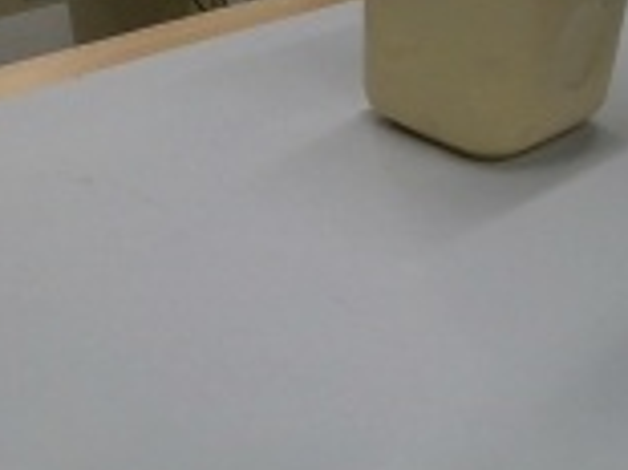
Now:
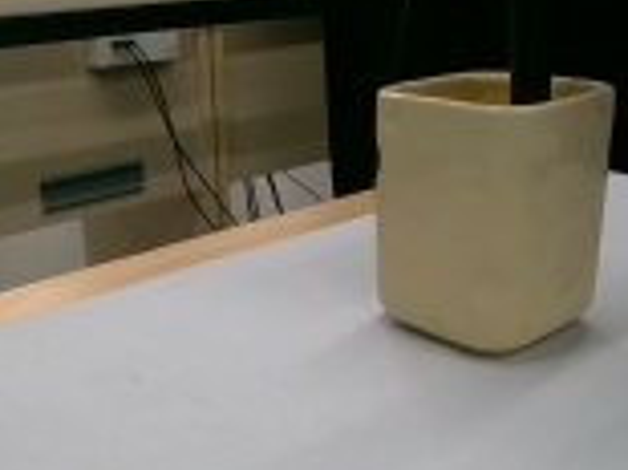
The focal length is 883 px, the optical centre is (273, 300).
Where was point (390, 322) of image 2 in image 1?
[377, 119]
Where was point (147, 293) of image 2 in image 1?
[111, 83]
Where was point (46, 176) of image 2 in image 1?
out of view
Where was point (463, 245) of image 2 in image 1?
[463, 30]
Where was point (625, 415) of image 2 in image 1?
out of view
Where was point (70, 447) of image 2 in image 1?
[14, 256]
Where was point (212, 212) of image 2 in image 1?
out of view
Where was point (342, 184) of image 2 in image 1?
out of view
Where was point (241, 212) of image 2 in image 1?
out of view
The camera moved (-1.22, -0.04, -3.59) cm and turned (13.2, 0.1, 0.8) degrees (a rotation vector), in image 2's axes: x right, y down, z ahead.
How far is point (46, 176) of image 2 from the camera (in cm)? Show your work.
Same point in image 1: out of view, so can't triangulate
Depth ≈ 155.7 cm
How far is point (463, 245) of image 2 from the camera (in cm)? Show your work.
Same point in image 1: (463, 30)
Lens distortion: small
Without the rotation = (463, 30) rotated by (-13.2, -0.1, -0.8) degrees = (451, 239)
Shift in x = 451 - 463 = -12 px
Pixels from centre = 451 - 273 = 178 px
Depth = (focal length * move right - pixels from centre * move ahead) / shift = (883 * (-1.22) - 178 * (-3.59)) / (-12) = (-1077.26 - (-639.02)) / (-12) = -438.24 / (-12) = 36.5 cm
